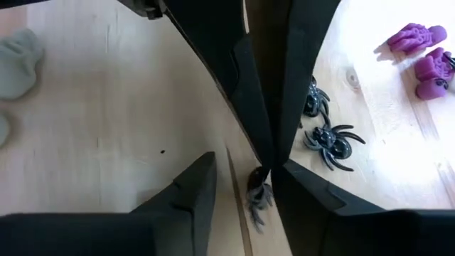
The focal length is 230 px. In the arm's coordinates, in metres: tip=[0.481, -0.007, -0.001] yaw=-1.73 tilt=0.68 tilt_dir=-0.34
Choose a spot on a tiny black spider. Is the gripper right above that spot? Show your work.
Tiny black spider: at (257, 193)
Where the gripper would land: (248, 166)
Error right in the picture ≈ 0.003 m
Error up in the picture ≈ -0.013 m
Picture right, in the arm's axes = (cos(yaw), sin(yaw)) = (cos(-1.73), sin(-1.73)) = (-0.159, -0.987)
Picture up, in the arm's axes = (-sin(yaw), cos(yaw)) = (0.987, -0.159)
Move = error right × picture right + error up × picture up = 0.003 × (-0.159, -0.987) + (-0.013) × (0.987, -0.159) = (-0.013, -0.001) m
Target = tip + move = (0.481, -0.007) + (-0.013, -0.001) = (0.468, -0.008) m
Distance to move = √((-0.013)² + (-0.001)²) = 0.013 m
Lined up (within 0.02 m)? 0.013 < 0.02, so yes
